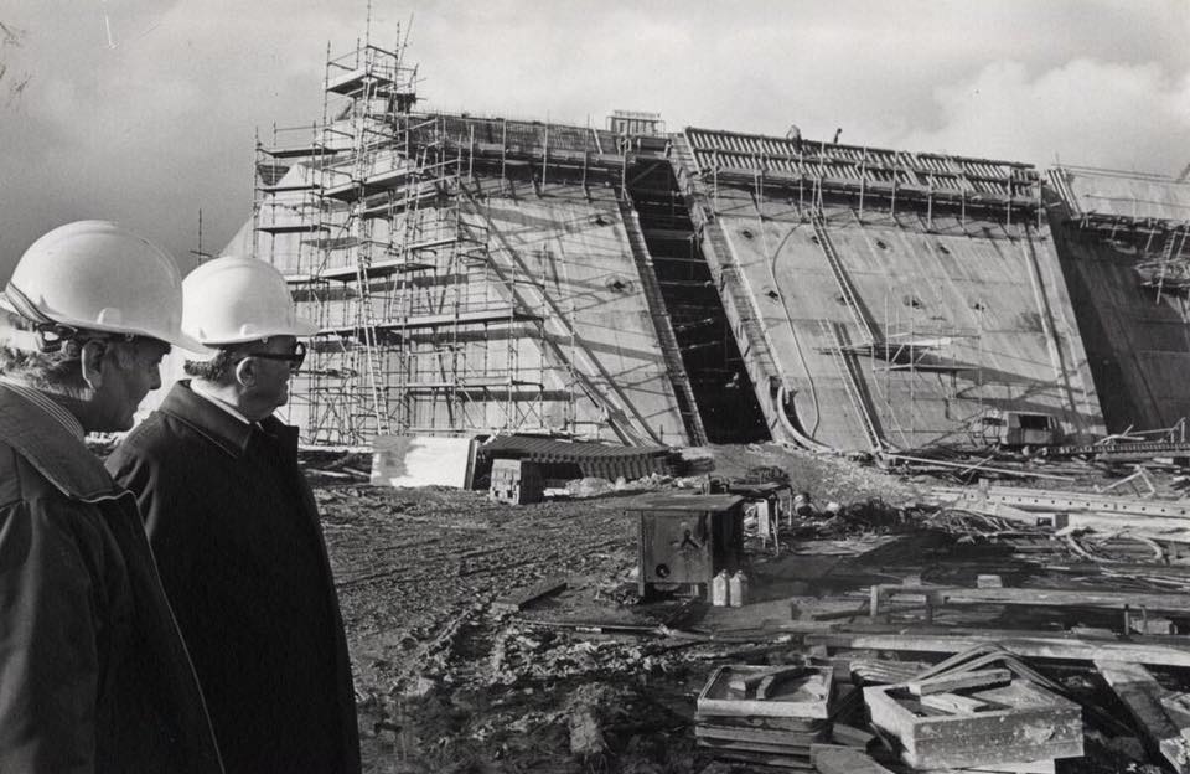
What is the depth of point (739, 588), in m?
8.55
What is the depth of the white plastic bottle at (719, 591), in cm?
857.0
